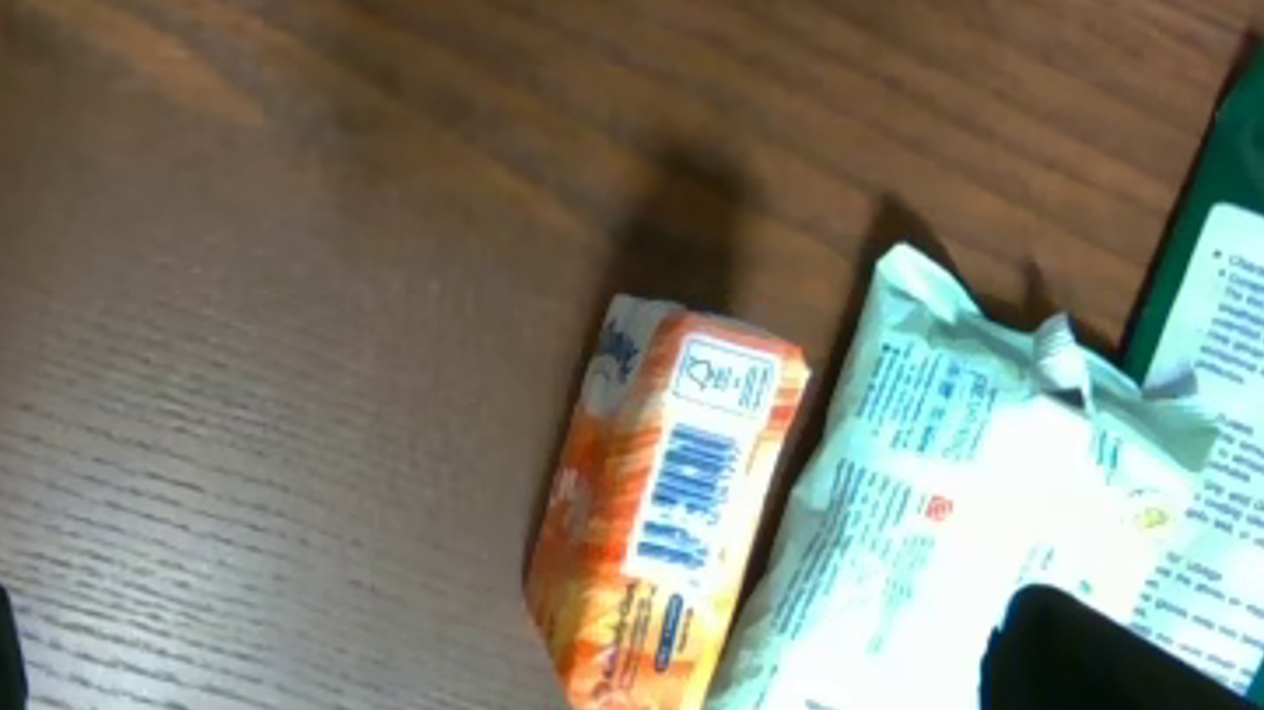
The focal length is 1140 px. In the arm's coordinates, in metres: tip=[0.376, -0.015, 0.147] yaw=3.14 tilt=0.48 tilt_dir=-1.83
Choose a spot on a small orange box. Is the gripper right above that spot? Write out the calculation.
Small orange box: pixel (691, 386)
Spot straight below the gripper: (400, 403)
Error right in the image ≈ 0.049 m
Error up in the image ≈ 0.010 m
Image right, in the arm's axes = (cos(yaw), sin(yaw)) = (cos(3.14), sin(3.14)) = (-1.000, 0.002)
Image up, in the arm's axes = (-sin(yaw), cos(yaw)) = (-0.002, -1.000)
Move = error right * image right + error up * image up = 0.049 * (-1.000, 0.002) + 0.010 * (-0.002, -1.000) = (-0.049, -0.010) m
Goal = tip + move = (0.376, -0.015) + (-0.049, -0.010) = (0.327, -0.025) m
Distance to move = sqrt((-0.049)^2 + (-0.010)^2) = 0.050 m
Lined up (within 0.02 m)? 0.050 >= 0.02, so no
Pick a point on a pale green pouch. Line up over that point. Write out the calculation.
Pale green pouch: pixel (996, 480)
Spot straight below the gripper: (400, 403)
Error right in the image ≈ 0.121 m
Error up in the image ≈ -0.013 m
Image right, in the arm's axes = (cos(yaw), sin(yaw)) = (cos(3.14), sin(3.14)) = (-1.000, 0.002)
Image up, in the arm's axes = (-sin(yaw), cos(yaw)) = (-0.002, -1.000)
Move = error right * image right + error up * image up = 0.121 * (-1.000, 0.002) + (-0.013) * (-0.002, -1.000) = (-0.121, 0.013) m
Goal = tip + move = (0.376, -0.015) + (-0.121, 0.013) = (0.255, -0.002) m
Distance to move = sqrt((-0.121)^2 + 0.013^2) = 0.122 m
Lined up before moving (within 0.02 m)? 0.122 >= 0.02, so no
